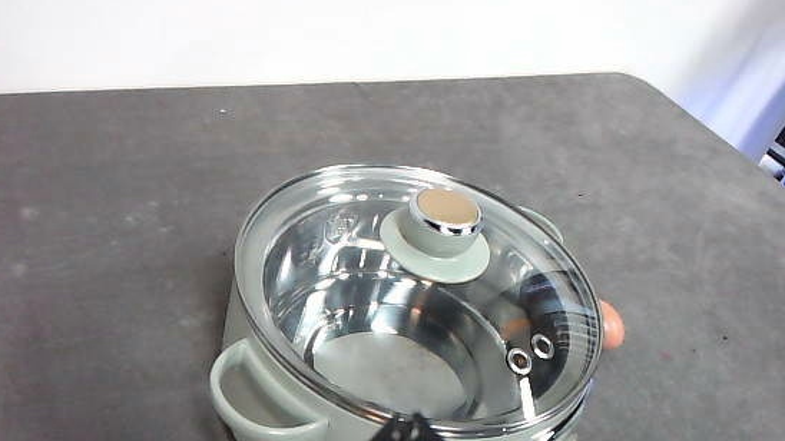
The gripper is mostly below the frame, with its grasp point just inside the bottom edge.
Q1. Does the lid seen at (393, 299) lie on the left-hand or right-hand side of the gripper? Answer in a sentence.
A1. The lateral correction needed for the lid seen at (393, 299) is to the left.

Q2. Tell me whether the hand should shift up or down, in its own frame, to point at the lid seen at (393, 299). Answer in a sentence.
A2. To aim directly at the lid seen at (393, 299), the end effector must shift, in its own frame, down.

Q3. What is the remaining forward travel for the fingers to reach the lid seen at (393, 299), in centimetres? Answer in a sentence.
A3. Only counting the approach direction, the lid seen at (393, 299) is forward of the fingertip plane by 38.0 centimetres.

